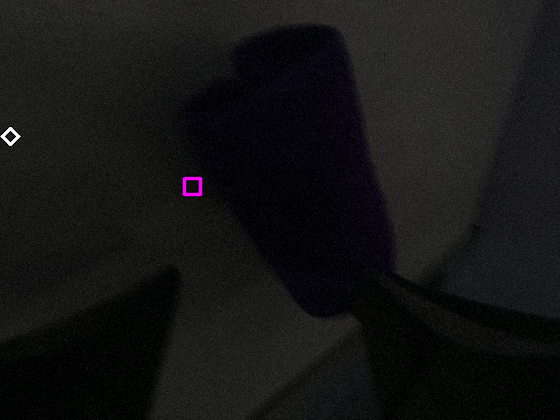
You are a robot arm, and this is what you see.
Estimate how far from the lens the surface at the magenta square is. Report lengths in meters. approx. 0.178 m
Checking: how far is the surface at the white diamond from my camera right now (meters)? approx. 0.118 m
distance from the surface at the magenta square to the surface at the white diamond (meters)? approx. 0.077 m
